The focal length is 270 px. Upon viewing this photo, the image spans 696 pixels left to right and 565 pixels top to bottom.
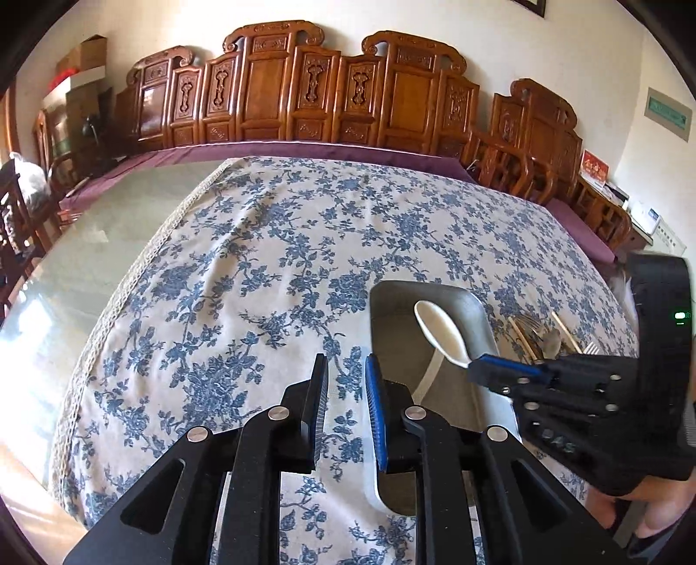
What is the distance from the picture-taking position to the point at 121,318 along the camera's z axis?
24.6 centimetres

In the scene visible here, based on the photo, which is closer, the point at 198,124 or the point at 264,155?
the point at 264,155

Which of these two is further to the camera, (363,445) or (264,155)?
(264,155)

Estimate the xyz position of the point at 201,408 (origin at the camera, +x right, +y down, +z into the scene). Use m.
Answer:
(-0.133, 0.103, 0.202)

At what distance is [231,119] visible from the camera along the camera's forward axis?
1042mm

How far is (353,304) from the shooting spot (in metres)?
0.31

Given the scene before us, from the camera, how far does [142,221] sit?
388mm

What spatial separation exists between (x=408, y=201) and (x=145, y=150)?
5.163ft

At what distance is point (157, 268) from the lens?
0.31 metres

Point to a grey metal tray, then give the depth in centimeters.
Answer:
(480, 313), 25.1 centimeters

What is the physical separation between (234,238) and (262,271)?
8.2cm

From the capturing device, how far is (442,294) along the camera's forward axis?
10.67 inches

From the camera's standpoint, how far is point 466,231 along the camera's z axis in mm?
458

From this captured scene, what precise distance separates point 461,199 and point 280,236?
0.43 m

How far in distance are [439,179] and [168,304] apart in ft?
2.17

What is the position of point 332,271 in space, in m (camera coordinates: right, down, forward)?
(-0.019, -0.031, 0.341)

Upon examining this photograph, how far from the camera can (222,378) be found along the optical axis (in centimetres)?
22.6

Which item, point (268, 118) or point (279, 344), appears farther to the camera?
point (268, 118)
